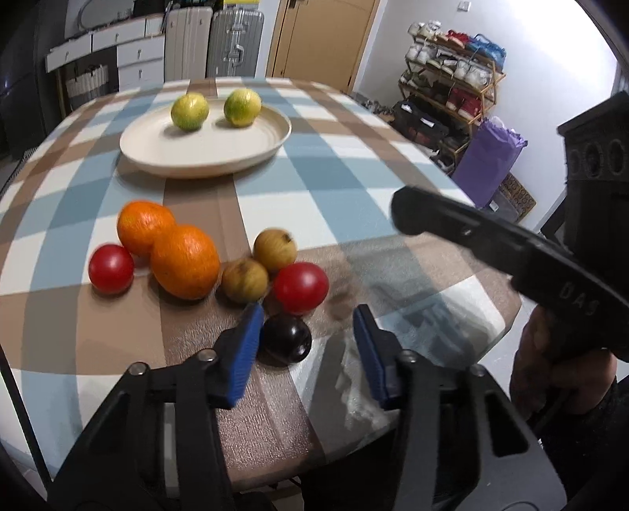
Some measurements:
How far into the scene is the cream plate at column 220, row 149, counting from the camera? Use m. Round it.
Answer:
0.24
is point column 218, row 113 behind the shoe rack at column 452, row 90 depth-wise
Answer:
No.
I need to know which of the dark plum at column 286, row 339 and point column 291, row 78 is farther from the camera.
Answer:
point column 291, row 78
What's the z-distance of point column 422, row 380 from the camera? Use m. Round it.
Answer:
0.06
